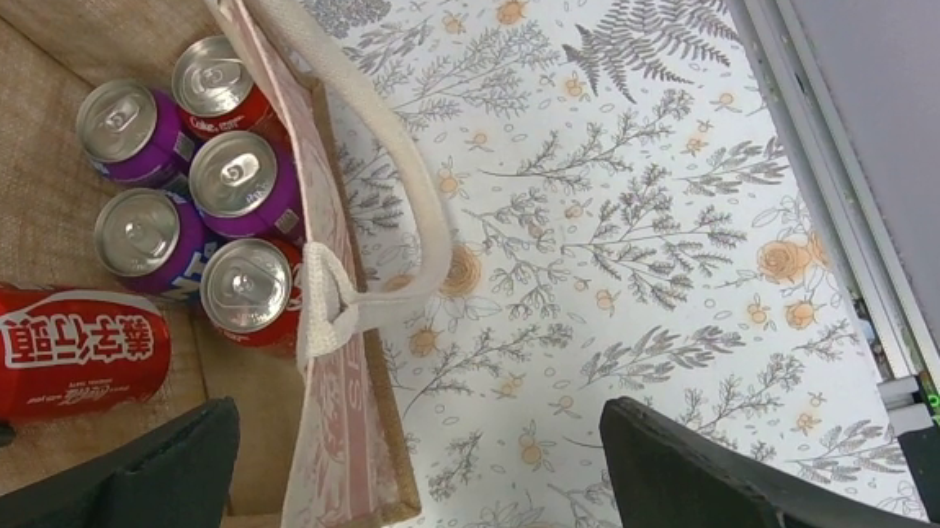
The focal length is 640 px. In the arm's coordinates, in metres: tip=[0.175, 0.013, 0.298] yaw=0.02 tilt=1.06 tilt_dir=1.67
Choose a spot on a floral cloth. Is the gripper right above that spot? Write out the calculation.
Floral cloth: at (640, 255)
Spot straight below the gripper: (486, 439)
Offset right in the picture: about 0.109 m
Offset up in the picture: about 0.125 m
Picture right, in the arm's axes = (cos(yaw), sin(yaw)) = (cos(0.02), sin(0.02)) = (1.000, 0.020)
Picture up, in the arm's axes = (-sin(yaw), cos(yaw)) = (-0.020, 1.000)
Move = offset right * picture right + offset up * picture up = 0.109 * (1.000, 0.020) + 0.125 * (-0.020, 1.000) = (0.106, 0.127) m
Target = tip + move = (0.175, 0.013) + (0.106, 0.127) = (0.281, 0.140) m
Distance to move = sqrt(0.106^2 + 0.127^2) = 0.165 m
Lined up (within 0.02 m)? 0.165 >= 0.02, so no
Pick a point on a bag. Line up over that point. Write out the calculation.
Bag: at (22, 182)
Spot straight below the gripper: (486, 439)
Offset right in the picture: about -0.255 m
Offset up in the picture: about 0.143 m
Picture right, in the arm's axes = (cos(yaw), sin(yaw)) = (cos(0.02), sin(0.02)) = (1.000, 0.020)
Picture up, in the arm's axes = (-sin(yaw), cos(yaw)) = (-0.020, 1.000)
Move = offset right * picture right + offset up * picture up = -0.255 * (1.000, 0.020) + 0.143 * (-0.020, 1.000) = (-0.258, 0.138) m
Target = tip + move = (0.175, 0.013) + (-0.258, 0.138) = (-0.083, 0.151) m
Distance to move = sqrt((-0.258)^2 + 0.138^2) = 0.293 m
Lined up before moving (within 0.02 m)? 0.293 >= 0.02, so no
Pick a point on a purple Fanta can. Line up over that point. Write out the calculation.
Purple Fanta can: at (131, 133)
Spot straight below the gripper: (486, 439)
Offset right in the picture: about -0.204 m
Offset up in the picture: about 0.181 m
Picture right, in the arm's axes = (cos(yaw), sin(yaw)) = (cos(0.02), sin(0.02)) = (1.000, 0.020)
Picture up, in the arm's axes = (-sin(yaw), cos(yaw)) = (-0.020, 1.000)
Move = offset right * picture right + offset up * picture up = -0.204 * (1.000, 0.020) + 0.181 * (-0.020, 1.000) = (-0.208, 0.177) m
Target = tip + move = (0.175, 0.013) + (-0.208, 0.177) = (-0.033, 0.190) m
Distance to move = sqrt((-0.208)^2 + 0.177^2) = 0.273 m
Lined up before moving (within 0.02 m)? 0.273 >= 0.02, so no
